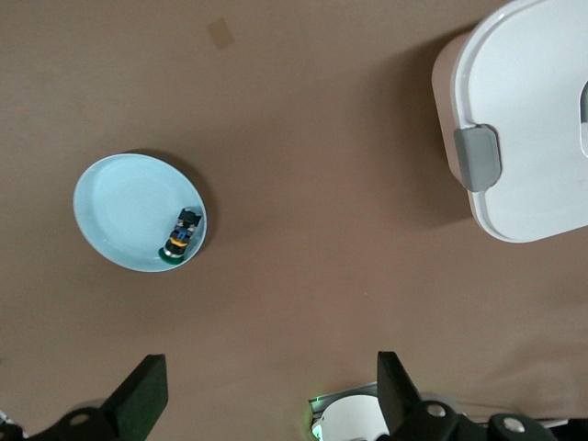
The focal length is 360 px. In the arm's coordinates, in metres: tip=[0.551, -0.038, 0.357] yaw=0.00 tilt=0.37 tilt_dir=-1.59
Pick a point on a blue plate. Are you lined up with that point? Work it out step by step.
Blue plate: at (131, 197)
Spot straight below the gripper: (289, 154)
Error right in the picture ≈ -0.229 m
Error up in the picture ≈ -0.056 m
Picture right, in the arm's axes = (cos(yaw), sin(yaw)) = (cos(0.00), sin(0.00)) = (1.000, 0.000)
Picture up, in the arm's axes = (-sin(yaw), cos(yaw)) = (0.000, 1.000)
Move = error right × picture right + error up × picture up = -0.229 × (1.000, 0.000) + (-0.056) × (0.000, 1.000) = (-0.229, -0.056) m
Target = tip + move = (0.551, -0.038) + (-0.229, -0.056) = (0.322, -0.094) m
Length of the move = √((-0.229)² + (-0.056)²) = 0.236 m
Lined up (within 0.02 m)? 0.236 ≥ 0.02, so no
